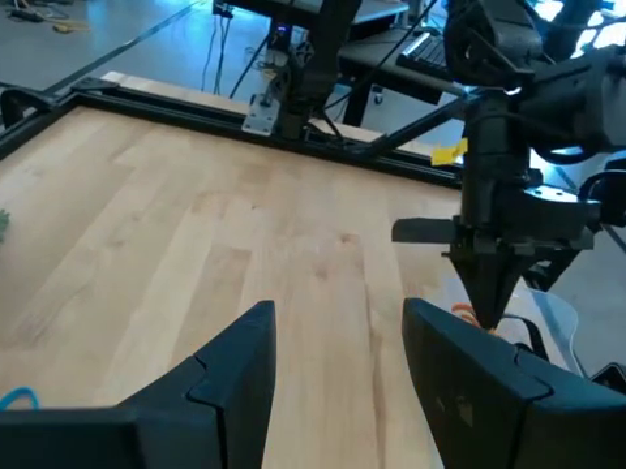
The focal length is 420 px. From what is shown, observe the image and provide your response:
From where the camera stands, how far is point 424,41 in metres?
1.264

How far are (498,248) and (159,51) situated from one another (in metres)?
3.686

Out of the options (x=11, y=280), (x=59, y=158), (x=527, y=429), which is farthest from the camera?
(x=59, y=158)

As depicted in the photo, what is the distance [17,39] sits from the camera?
9.697ft

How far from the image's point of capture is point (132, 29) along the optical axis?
3698 mm

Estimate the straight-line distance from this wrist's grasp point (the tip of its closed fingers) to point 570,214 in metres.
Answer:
0.295

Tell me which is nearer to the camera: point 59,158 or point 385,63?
point 59,158

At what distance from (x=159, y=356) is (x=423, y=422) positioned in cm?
23.8

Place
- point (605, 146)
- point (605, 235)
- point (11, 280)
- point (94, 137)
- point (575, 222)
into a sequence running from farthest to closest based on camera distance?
point (605, 235) → point (94, 137) → point (11, 280) → point (575, 222) → point (605, 146)

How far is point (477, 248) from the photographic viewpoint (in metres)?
0.366

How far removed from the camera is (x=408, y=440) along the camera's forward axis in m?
0.355

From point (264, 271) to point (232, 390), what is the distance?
0.417m

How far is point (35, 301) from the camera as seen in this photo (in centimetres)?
37.3

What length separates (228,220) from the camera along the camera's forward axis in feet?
1.754

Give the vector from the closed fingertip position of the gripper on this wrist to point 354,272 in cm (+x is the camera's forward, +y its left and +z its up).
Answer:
(40.3, -4.3, -2.6)

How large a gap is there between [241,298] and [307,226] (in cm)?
16.6

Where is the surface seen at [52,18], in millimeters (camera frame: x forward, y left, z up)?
(3397, 2150, 1782)

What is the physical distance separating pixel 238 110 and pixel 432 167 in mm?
374

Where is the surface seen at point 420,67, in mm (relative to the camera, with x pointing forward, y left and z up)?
(1081, -271, 424)

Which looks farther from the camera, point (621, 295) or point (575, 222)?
point (621, 295)

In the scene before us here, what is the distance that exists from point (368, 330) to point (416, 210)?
28.3cm

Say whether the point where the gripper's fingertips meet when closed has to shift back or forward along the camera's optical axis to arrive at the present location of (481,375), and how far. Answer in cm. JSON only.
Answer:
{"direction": "back", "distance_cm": 4.1}

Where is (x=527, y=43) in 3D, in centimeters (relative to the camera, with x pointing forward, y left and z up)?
(36.5, -18.2, 16.2)

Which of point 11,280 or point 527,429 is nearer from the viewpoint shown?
point 527,429

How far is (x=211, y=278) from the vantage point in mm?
450

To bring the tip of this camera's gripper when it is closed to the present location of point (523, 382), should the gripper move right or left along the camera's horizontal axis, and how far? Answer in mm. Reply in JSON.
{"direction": "right", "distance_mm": 25}

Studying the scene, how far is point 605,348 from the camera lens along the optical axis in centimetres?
177.0
